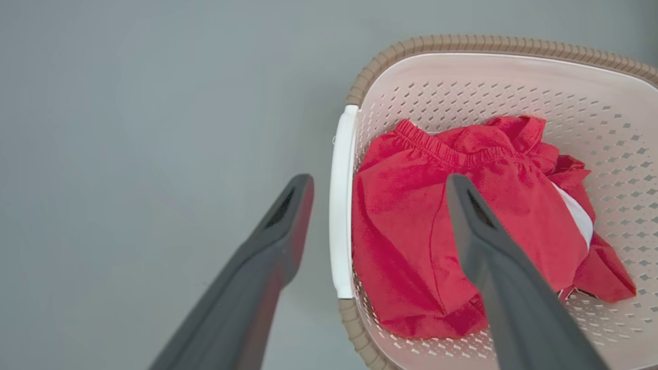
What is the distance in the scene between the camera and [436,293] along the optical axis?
0.234 meters

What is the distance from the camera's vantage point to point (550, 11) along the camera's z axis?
372 millimetres

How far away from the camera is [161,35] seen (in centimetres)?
34.4

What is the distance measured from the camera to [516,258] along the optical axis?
6.7cm

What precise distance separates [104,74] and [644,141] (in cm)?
50.4

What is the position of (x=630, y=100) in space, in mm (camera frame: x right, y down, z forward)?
(250, -70, 240)

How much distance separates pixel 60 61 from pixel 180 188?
0.579 feet

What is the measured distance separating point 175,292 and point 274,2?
30.7 centimetres

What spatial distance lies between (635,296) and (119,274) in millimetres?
452

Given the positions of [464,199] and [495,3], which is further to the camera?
[495,3]

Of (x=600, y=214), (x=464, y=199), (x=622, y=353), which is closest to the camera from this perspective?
(x=464, y=199)

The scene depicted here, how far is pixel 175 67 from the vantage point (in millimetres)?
341

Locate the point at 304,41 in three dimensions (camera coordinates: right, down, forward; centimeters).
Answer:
(-2.6, -15.4, 35.1)

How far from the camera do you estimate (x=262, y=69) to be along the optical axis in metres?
0.345

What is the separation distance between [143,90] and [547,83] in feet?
1.219

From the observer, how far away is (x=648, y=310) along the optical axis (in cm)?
23.6

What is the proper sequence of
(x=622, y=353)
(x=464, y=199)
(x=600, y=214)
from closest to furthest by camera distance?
1. (x=464, y=199)
2. (x=622, y=353)
3. (x=600, y=214)

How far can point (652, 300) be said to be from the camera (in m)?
0.239

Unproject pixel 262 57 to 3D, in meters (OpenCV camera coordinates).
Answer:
(-0.069, -0.134, 0.347)

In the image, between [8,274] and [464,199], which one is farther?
[8,274]

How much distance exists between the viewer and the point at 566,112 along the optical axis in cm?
28.2

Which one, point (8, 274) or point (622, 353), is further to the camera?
point (8, 274)

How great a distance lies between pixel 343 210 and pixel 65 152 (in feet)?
0.978
